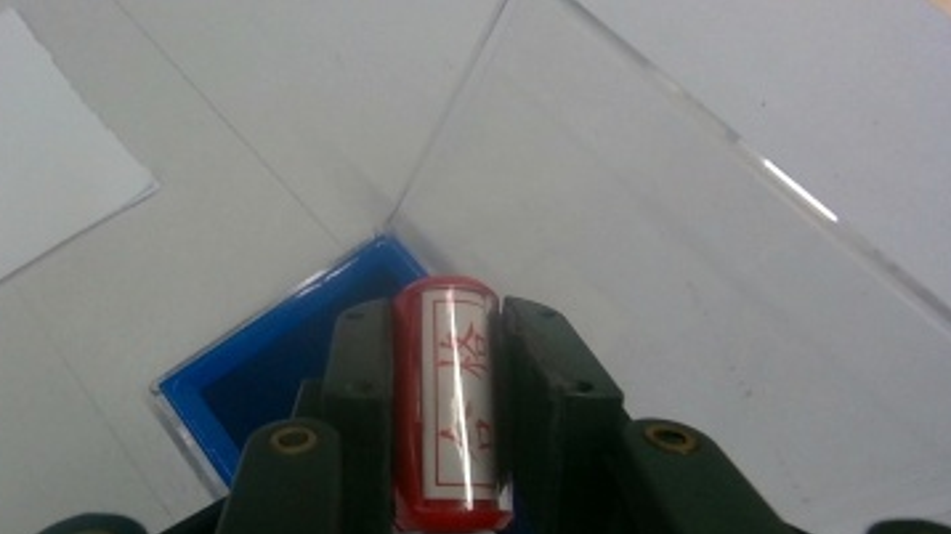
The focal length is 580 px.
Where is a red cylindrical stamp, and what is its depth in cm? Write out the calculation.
Location: (458, 383)
Edge pixels: (448, 277), (454, 532)
Size in the image = sqrt((454 - 448)^2 + (532 - 277)^2) = 255 px
True size ≈ 4.1 cm
Depth = focal length * true size / size in the image = 580 * 4.1 / 255 = 9.3 cm
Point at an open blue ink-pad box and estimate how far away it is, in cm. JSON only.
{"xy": [235, 397], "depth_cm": 15.9}
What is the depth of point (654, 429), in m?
0.073
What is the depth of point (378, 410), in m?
0.076
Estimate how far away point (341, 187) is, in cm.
20.8
